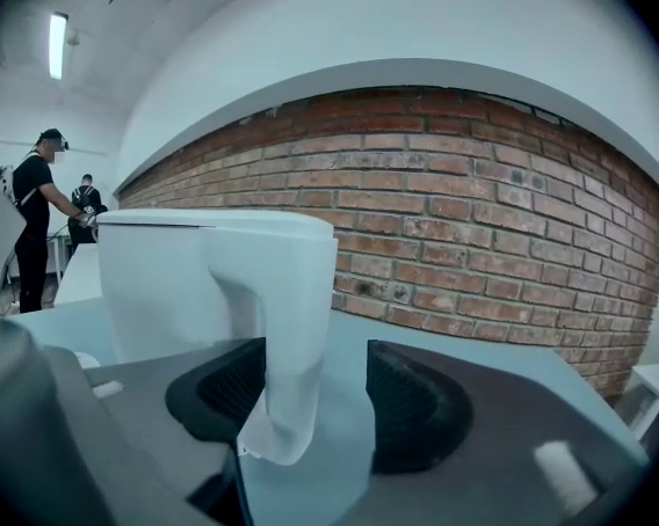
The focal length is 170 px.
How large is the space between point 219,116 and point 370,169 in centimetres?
64.3

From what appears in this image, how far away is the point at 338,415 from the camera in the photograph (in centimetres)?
20.7

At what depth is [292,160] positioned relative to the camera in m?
0.518

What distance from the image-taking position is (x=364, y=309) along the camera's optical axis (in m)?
0.490

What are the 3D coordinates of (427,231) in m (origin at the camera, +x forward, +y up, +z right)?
(0.413, 0.079, 0.249)

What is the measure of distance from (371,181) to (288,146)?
318 millimetres

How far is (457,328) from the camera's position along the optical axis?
15.95 inches

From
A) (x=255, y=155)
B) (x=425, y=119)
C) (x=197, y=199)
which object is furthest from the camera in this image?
(x=197, y=199)

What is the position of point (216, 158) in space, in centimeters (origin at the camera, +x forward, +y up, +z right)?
(64.8, 49.3, -52.5)

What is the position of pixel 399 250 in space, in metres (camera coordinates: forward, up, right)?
(0.443, 0.031, 0.183)

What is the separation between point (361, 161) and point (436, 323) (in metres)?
0.490

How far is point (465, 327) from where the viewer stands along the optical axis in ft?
1.304

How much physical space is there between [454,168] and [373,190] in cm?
22.4

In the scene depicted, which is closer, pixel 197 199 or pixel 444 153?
pixel 444 153

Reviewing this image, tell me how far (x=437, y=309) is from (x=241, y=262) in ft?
1.623

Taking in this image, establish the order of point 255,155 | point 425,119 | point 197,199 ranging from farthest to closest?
point 197,199 → point 255,155 → point 425,119

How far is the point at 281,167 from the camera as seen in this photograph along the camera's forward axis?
1.758 ft

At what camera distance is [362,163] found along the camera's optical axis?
17.61 inches

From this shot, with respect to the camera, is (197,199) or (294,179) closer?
(294,179)

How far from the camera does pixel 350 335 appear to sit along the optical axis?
0.414 metres

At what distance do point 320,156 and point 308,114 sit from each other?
0.602 feet

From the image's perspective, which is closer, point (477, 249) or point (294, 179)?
point (477, 249)

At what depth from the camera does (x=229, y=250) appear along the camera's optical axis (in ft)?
0.241
